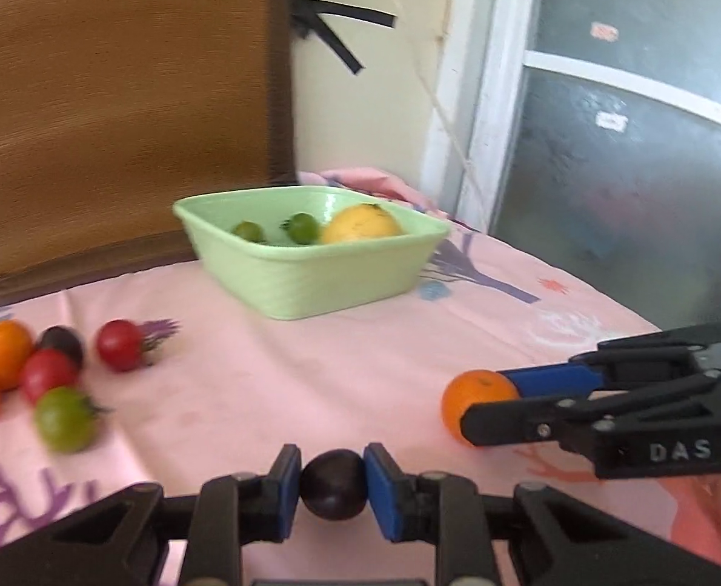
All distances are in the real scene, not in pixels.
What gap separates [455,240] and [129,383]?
0.348 meters

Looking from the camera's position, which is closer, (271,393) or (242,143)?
(271,393)

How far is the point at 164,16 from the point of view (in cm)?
33.7

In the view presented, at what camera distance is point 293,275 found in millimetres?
263

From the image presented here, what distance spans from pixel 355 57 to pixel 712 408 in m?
0.543

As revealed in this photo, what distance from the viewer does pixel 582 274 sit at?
54.7 centimetres

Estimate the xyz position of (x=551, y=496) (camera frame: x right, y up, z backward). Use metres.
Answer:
(0.042, -0.042, -0.083)

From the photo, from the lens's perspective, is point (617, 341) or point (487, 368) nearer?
point (617, 341)

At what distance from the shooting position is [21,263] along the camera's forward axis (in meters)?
0.317

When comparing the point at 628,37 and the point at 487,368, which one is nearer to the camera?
the point at 487,368

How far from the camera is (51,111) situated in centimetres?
30.8

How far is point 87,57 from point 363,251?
1.016ft

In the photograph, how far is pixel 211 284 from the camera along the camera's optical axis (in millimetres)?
323

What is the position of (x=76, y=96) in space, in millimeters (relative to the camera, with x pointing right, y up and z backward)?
(-249, 187, -318)

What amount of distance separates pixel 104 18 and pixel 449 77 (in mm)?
472

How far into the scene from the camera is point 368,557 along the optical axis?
0.460ft

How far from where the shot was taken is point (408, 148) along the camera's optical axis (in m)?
0.646

